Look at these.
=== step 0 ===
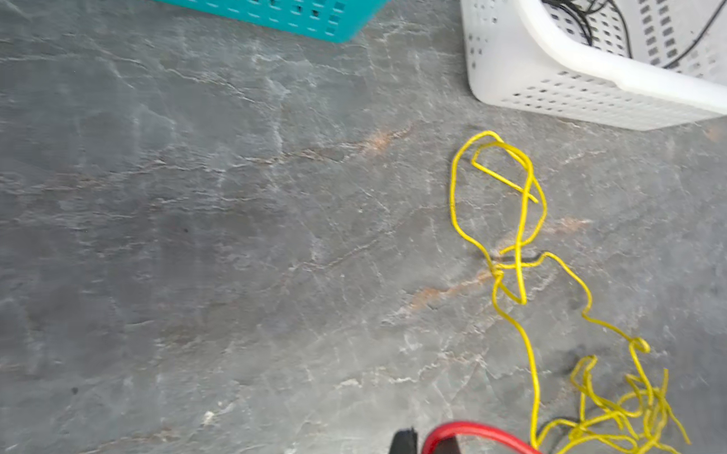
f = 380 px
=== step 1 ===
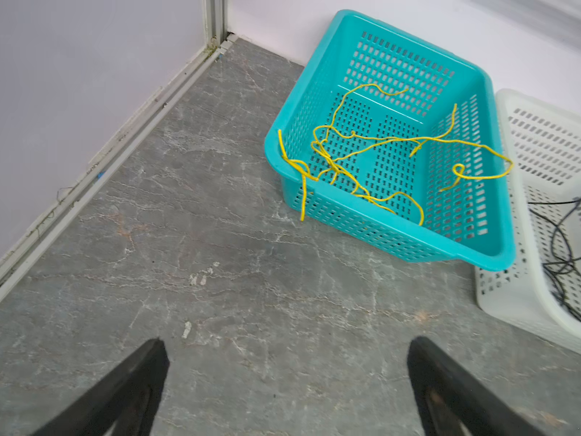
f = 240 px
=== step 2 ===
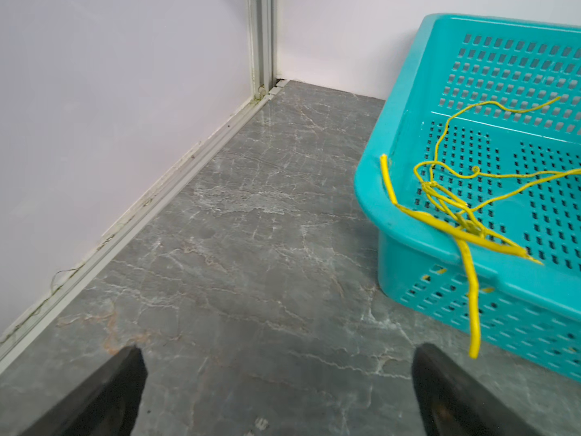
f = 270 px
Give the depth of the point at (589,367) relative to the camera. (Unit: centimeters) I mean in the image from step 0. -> About 25.7 cm
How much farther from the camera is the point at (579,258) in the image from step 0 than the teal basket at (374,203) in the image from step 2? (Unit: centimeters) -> 15.0 cm
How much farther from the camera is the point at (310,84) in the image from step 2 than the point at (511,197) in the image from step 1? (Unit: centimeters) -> 15.2 cm
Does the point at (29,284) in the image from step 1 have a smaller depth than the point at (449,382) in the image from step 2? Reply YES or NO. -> NO
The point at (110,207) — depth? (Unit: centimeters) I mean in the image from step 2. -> About 27.8 cm
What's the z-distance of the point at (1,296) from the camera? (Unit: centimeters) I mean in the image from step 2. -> About 20.7 cm
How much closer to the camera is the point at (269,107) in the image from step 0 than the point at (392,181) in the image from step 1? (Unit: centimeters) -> 15.4 cm
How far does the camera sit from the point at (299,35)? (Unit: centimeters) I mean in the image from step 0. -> About 25.3 cm
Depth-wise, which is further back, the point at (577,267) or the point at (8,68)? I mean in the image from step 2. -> The point at (577,267)
